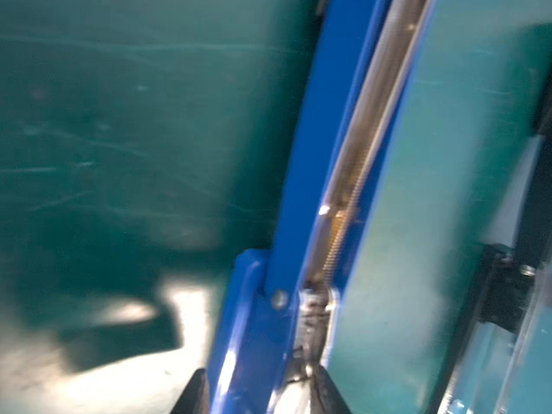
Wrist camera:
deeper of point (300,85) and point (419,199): point (419,199)
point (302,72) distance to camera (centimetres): 10
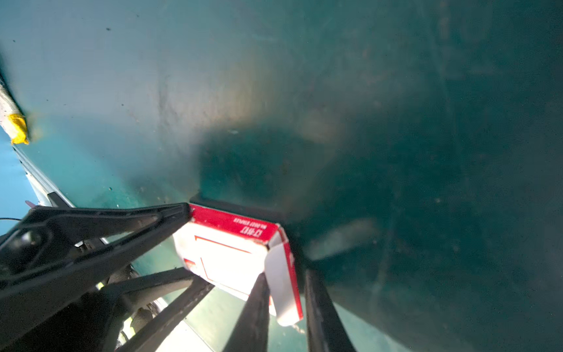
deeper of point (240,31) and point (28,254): point (28,254)
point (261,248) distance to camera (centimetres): 9
